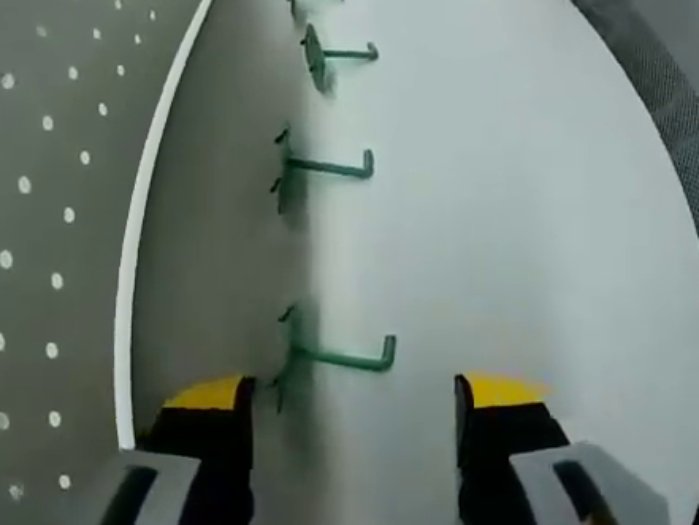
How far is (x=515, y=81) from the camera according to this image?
16.9cm

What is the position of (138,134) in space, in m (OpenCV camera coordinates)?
(-0.111, -0.063, 0.140)

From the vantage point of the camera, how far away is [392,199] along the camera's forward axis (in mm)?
149

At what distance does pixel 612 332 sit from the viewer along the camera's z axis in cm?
12.9

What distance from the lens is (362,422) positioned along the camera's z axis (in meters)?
0.124

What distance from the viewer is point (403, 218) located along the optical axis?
0.146 m

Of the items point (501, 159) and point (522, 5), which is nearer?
point (501, 159)

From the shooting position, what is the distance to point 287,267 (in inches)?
5.55

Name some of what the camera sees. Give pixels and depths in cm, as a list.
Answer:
- white worktop (522,230): 14.4 cm

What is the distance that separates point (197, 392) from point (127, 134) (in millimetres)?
126

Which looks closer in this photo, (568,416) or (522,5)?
(568,416)

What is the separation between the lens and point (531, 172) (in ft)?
0.499

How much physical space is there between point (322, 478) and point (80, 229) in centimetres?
13.9

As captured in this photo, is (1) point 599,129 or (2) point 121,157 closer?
(2) point 121,157

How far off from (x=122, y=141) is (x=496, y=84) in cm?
21.1

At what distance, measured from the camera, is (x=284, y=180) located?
151mm

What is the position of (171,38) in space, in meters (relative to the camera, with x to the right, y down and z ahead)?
(-0.115, -0.138, 0.156)

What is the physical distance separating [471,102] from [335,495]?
207 millimetres
